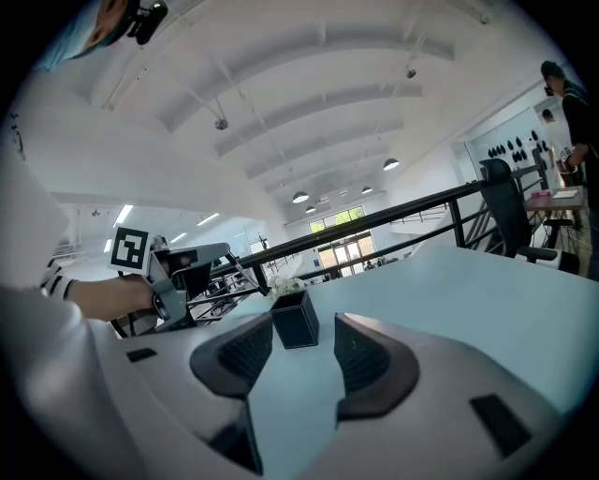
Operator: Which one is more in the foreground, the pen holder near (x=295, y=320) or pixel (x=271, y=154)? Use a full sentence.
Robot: Comparing the pen holder near (x=295, y=320) with pixel (x=271, y=154), the nearer to the camera is the pen holder near (x=295, y=320).
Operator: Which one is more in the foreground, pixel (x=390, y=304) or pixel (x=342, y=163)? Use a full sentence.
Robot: Comparing pixel (x=390, y=304) with pixel (x=342, y=163), the nearer to the camera is pixel (x=390, y=304).
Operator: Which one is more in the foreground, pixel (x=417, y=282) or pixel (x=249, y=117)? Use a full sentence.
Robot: Comparing pixel (x=417, y=282) with pixel (x=249, y=117), the nearer to the camera is pixel (x=417, y=282).
